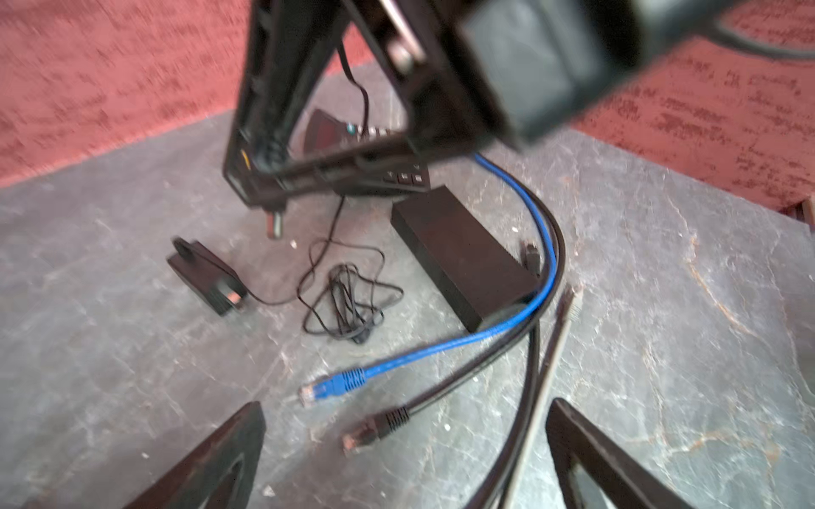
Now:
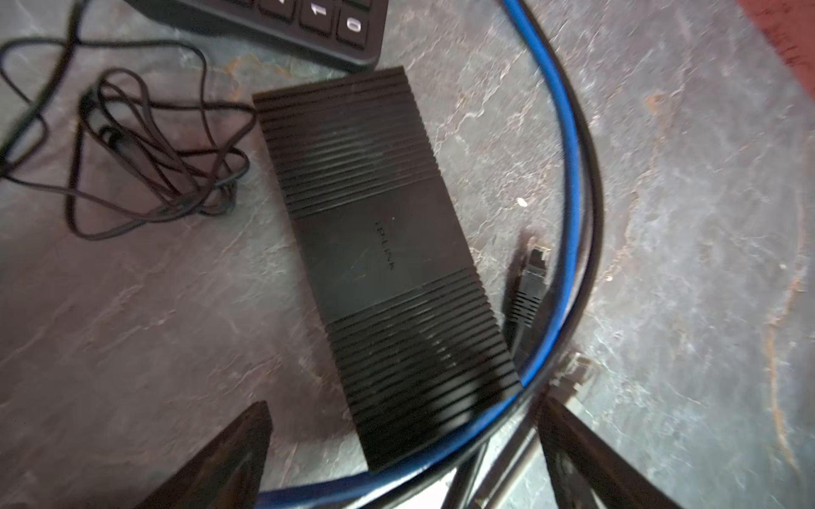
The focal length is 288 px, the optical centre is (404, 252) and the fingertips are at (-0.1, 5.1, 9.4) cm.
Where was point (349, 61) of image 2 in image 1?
[420, 191]
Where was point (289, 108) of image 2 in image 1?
[406, 206]
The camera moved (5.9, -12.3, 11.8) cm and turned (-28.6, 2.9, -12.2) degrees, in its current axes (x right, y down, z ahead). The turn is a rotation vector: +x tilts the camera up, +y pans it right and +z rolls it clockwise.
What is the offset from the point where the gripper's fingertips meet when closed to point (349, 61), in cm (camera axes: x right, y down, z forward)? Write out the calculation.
In image 1: (420, 191)
Lens distortion: small
Corrected for the turn = (420, 191) rotated by (28.6, -2.9, 12.2) degrees = (442, 13)
Parallax in x = 442 - 349 = 93 px
Pixels from centre = 442 - 404 = 38 px
Depth = (focal length * move right - pixels from centre * move ahead) / parallax = (288 * 5.9 - 38 * 11.8) / 93 = (1699.2 - 448.4) / 93 = 1250.8 / 93 = 13.4 cm
Right of the camera: about -2.5 cm
Down from the camera: about -8.3 cm
From the fingertips = (right, down, depth) - fingertips = (-2.5, -8.3, 13.4) - (-0.1, 5.1, 9.4) = (-2.4, -13.4, 4.0) cm
Between the fingers? no
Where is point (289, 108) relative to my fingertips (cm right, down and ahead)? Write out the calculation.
In image 1: (406, 206)
Lens distortion: small
Corrected for the turn = (406, 206) rotated by (28.6, -2.9, 12.2) degrees = (420, 31)
Parallax in x = 420 - 289 = 131 px
Pixels from centre = 420 - 404 = 16 px
Depth = (focal length * move right - pixels from centre * move ahead) / parallax = (288 * 5.9 - 16 * 11.8) / 131 = (1699.2 - 188.8) / 131 = 1510.4 / 131 = 11.5 cm
Right of the camera: about -4.6 cm
Down from the camera: about -5.4 cm
From the fingertips = (right, down, depth) - fingertips = (-4.6, -5.4, 11.5) - (-0.1, 5.1, 9.4) = (-4.5, -10.5, 2.1) cm
Between the fingers? no
